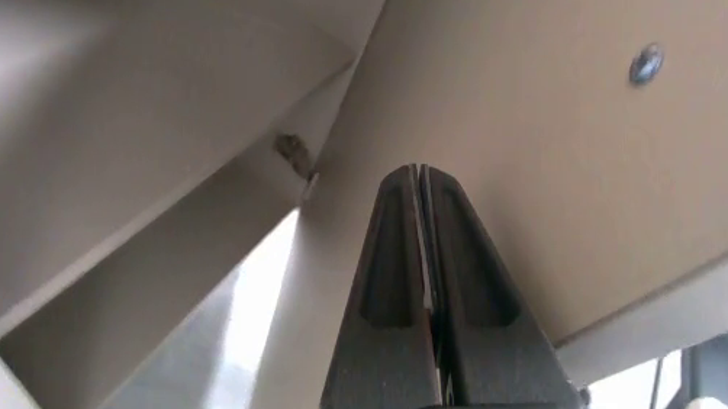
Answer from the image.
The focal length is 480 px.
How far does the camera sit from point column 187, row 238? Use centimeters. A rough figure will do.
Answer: Estimated at 60 cm.
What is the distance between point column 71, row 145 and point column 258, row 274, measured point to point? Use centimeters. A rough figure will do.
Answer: approx 43 cm
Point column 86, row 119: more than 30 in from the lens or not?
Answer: no
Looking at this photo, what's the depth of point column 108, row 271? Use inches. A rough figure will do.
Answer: Roughly 21 in.
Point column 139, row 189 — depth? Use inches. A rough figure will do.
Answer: I'd say 13 in.
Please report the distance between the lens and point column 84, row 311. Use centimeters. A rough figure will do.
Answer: I'd estimate 51 cm.
